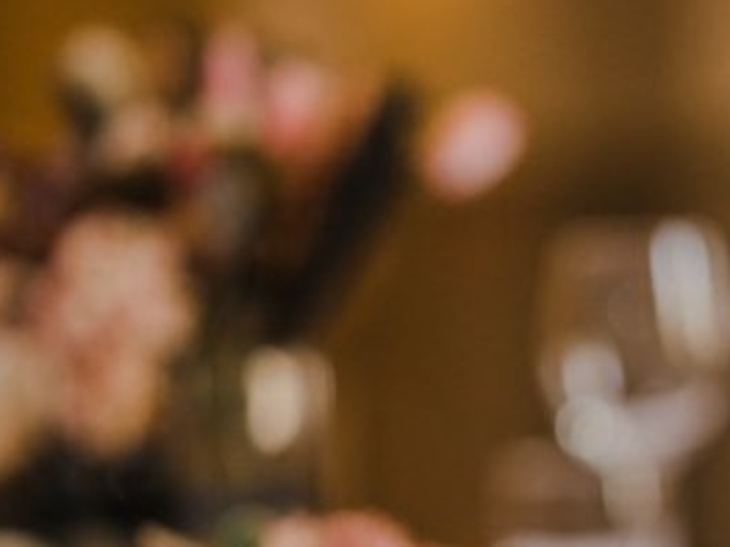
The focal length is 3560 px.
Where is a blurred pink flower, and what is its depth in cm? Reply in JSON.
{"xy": [112, 326], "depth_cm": 144.6}
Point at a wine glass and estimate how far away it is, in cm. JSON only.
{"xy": [639, 362], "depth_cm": 176.9}
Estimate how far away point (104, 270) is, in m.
1.449
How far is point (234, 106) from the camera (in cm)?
150.1
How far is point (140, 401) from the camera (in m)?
1.469
